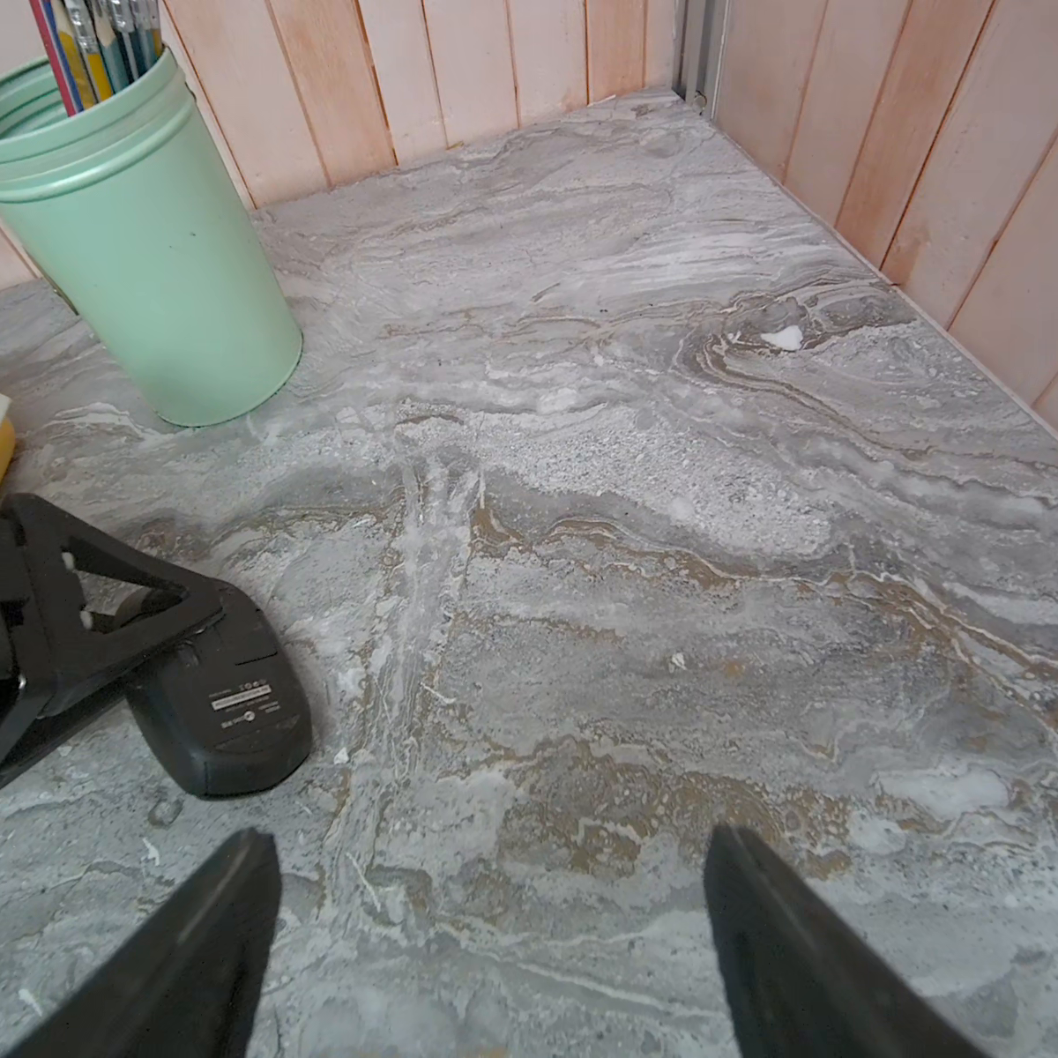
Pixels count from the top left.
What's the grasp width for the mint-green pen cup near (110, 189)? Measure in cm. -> 10.2 centimeters
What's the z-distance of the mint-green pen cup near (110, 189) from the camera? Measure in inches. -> 10.7 inches
